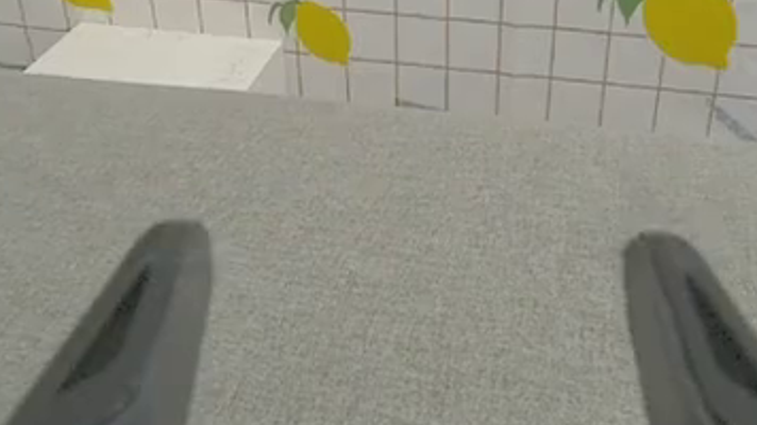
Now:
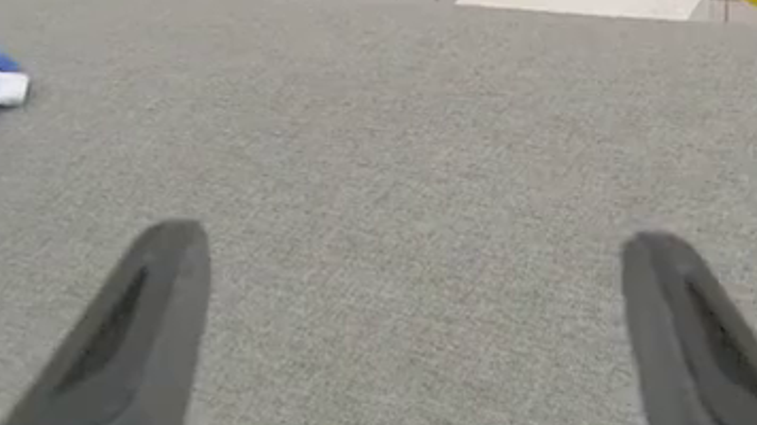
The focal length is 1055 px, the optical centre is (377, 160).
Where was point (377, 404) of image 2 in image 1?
out of view
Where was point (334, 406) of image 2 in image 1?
out of view
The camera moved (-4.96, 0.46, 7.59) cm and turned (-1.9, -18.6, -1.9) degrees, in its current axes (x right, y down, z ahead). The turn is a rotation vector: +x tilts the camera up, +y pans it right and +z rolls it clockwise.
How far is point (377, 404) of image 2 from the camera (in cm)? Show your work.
In image 1: out of view, so can't triangulate
Depth ~ 24.8 cm
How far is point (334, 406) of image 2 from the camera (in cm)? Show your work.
In image 1: out of view, so can't triangulate
Depth ~ 24.9 cm
